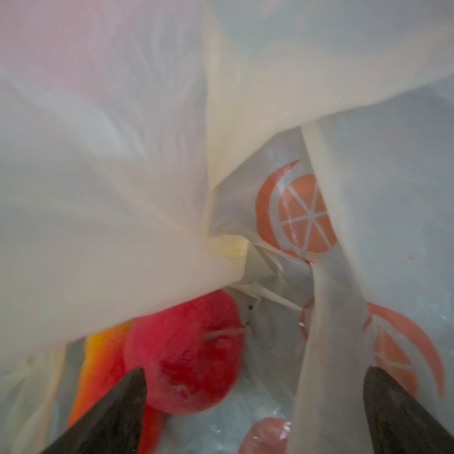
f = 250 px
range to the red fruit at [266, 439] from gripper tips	2.6 in
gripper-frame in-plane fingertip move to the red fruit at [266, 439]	right: 0.2 in and down: 2.6 in
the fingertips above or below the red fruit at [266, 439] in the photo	above
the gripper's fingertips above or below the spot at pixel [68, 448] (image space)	above
